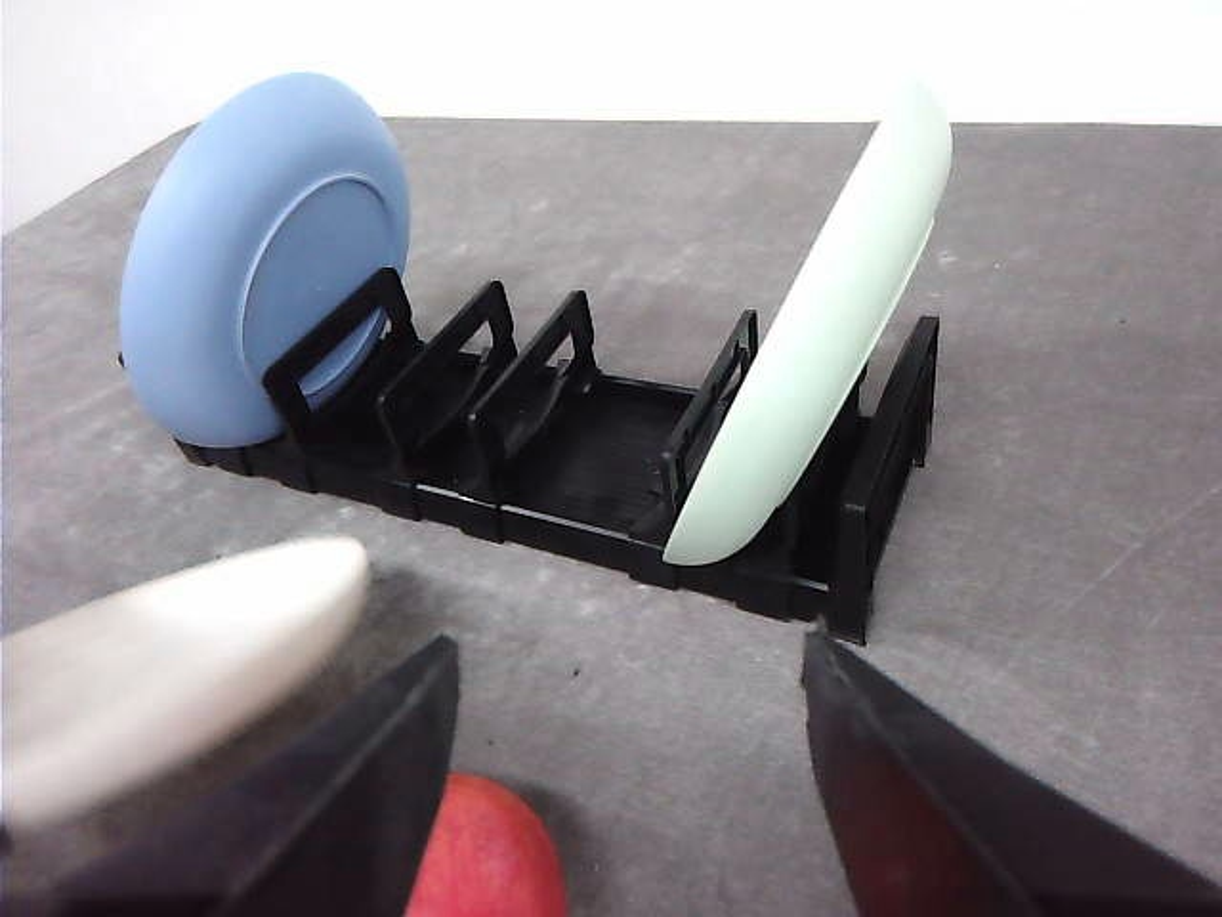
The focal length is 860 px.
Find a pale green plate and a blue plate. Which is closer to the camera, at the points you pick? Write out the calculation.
Pale green plate: pixel (821, 325), depth ~ 24.4 cm
Blue plate: pixel (270, 258), depth ~ 40.6 cm
Compare the depths: 24.4 < 40.6
Answer: pale green plate
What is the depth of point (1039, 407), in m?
0.429
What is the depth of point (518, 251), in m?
0.636
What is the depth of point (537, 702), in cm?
35.5
